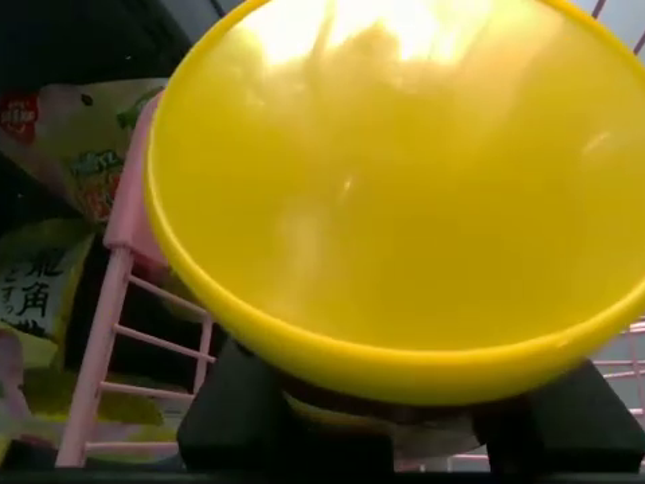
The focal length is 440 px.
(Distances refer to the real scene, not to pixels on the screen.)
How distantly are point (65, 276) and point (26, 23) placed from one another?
0.251m

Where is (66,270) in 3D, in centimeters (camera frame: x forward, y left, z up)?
(45.1, 24.4, -2.8)

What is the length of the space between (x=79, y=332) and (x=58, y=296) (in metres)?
0.040

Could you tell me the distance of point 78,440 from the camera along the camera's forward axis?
15.7 cm

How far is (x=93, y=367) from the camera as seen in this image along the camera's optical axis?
16.7cm

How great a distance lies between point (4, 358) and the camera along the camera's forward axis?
0.213 m

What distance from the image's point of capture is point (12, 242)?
49.8 centimetres

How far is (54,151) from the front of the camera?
296 millimetres

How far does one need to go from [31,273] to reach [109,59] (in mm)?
281

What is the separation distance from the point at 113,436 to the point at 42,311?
0.218 m

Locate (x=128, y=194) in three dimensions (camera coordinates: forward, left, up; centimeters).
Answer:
(18.6, 7.7, 1.9)

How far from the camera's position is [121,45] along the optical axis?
0.899 ft

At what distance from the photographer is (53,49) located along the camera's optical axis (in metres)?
0.277

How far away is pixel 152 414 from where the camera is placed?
29.7cm

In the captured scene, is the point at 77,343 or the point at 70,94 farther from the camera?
the point at 77,343

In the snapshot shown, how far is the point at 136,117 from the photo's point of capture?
264mm

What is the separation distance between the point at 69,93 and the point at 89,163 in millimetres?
42

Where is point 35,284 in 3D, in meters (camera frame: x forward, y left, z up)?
(0.456, 0.276, -0.041)

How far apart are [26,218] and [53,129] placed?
25.5 cm
